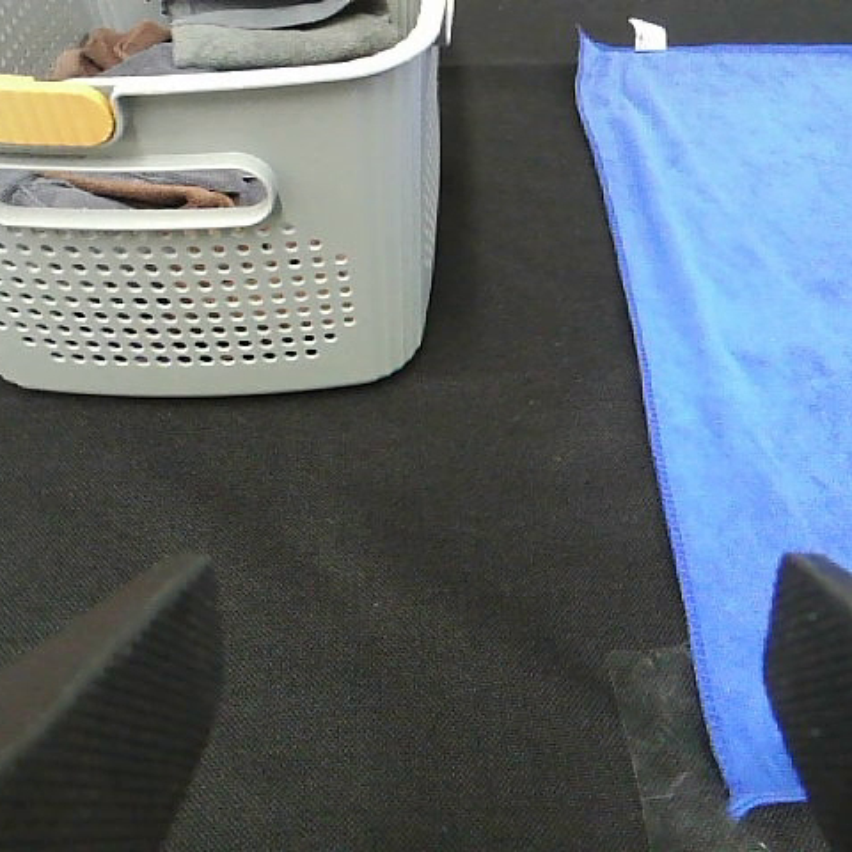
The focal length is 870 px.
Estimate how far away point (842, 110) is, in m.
0.675
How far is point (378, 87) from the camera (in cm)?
33.5
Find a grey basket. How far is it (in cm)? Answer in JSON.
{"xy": [197, 267], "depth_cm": 39.1}
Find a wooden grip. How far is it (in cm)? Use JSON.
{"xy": [20, 110], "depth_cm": 31.2}
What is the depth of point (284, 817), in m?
0.331
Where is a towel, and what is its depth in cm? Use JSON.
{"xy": [835, 336], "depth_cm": 51.0}
